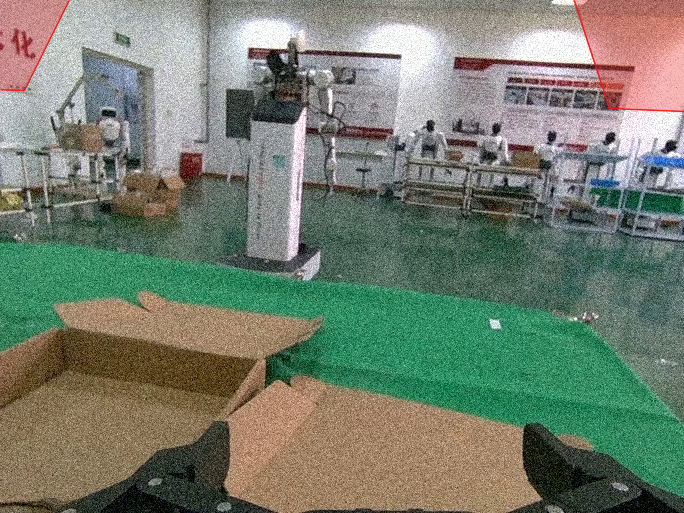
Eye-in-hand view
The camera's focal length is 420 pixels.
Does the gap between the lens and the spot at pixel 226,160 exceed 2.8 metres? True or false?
true
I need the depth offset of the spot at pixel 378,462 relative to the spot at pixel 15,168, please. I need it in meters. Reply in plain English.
-4.01 metres.
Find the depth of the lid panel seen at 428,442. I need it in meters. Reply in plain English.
It's about 0.40 metres away.
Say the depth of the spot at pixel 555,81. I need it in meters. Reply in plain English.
Looks like 5.82 metres.
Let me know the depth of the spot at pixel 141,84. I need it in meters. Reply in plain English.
Its depth is about 5.98 metres.
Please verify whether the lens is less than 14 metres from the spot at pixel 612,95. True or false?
true
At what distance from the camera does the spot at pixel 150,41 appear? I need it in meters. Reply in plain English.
Estimated at 5.84 metres.
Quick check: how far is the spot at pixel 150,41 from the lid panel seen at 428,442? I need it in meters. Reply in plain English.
I get 6.93 metres.
